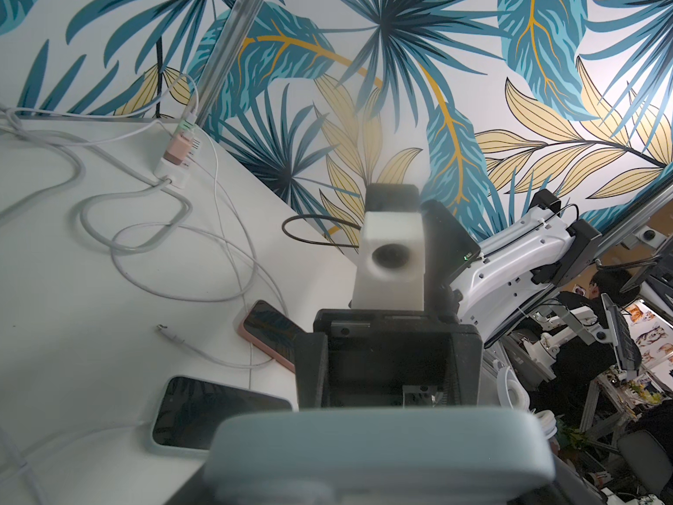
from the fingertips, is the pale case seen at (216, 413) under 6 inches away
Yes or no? no
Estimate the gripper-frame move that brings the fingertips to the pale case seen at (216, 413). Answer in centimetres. 17.8 centimetres left, then 19.4 centimetres down, then 15.2 centimetres forward
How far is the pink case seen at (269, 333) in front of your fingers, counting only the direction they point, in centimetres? 28.4 centimetres
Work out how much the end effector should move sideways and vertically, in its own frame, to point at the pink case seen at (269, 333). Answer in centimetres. 16.5 centimetres left, then 20.2 centimetres down
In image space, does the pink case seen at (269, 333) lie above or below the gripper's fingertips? above
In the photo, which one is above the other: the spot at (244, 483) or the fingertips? the fingertips
